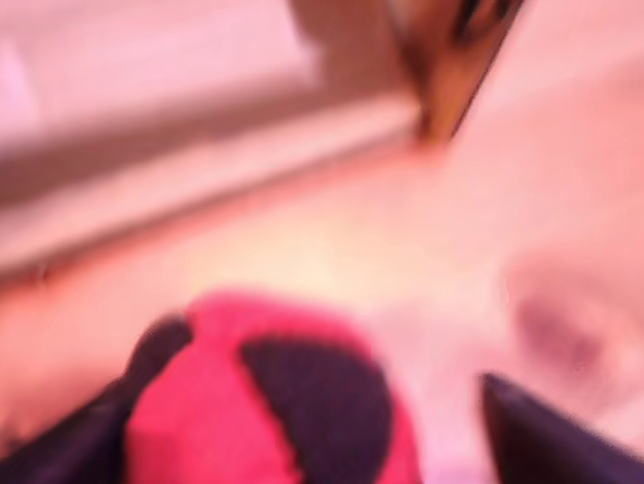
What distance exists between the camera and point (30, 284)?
0.16m

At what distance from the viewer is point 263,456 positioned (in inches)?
3.58

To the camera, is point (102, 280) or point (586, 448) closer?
point (586, 448)

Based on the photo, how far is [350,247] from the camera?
0.567ft

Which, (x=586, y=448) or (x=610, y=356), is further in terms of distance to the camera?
(x=610, y=356)

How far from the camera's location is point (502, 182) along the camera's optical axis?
0.624 ft

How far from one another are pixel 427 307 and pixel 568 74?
0.315 ft

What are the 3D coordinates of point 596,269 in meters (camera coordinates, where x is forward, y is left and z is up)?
(0.180, -0.070, -0.007)

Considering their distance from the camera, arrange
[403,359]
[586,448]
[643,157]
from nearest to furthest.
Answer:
[586,448]
[403,359]
[643,157]

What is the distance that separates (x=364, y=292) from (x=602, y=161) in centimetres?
8.4

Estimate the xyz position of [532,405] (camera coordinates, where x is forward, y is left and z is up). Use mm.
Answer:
(114, -34, -27)

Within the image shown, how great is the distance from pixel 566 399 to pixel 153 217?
0.352ft

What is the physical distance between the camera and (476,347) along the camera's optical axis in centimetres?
16.4

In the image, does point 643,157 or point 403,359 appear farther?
point 643,157

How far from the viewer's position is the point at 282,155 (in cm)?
17.9

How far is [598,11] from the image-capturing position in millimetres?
230

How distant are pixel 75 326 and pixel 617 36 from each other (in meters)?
0.19

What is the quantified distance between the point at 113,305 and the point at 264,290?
3.6cm

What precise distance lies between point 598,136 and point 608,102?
14 mm

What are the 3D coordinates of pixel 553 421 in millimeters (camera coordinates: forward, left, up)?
(107, -35, -28)

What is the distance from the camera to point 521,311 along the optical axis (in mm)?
171

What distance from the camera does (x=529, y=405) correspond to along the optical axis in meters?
0.11

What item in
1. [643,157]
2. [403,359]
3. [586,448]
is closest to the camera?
[586,448]
